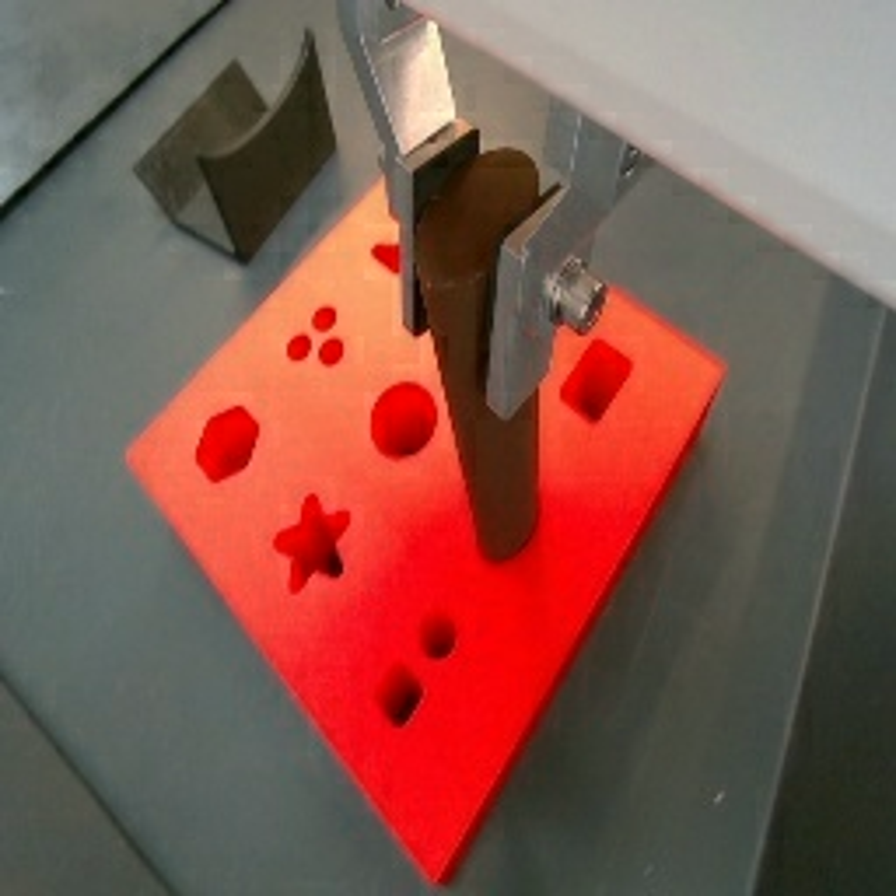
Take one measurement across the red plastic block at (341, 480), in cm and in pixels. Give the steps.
Physical size ~ 23.2 cm
Opposite edges: (188, 392), (588, 622)
Size in pixels = sqrt((588 - 188)**2 + (622 - 392)**2) = 461 px
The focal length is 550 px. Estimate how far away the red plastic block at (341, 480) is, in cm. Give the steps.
Distance = focal length * physical size / size in pixels = 550 * 23.2 / 461 = 27.7 cm
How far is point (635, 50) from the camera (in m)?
0.066
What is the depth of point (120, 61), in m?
0.529
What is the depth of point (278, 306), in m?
0.329
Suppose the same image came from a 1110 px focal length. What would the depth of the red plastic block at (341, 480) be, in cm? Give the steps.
Distance = focal length * physical size / size in pixels = 1110 * 23.2 / 461 = 55.9 cm
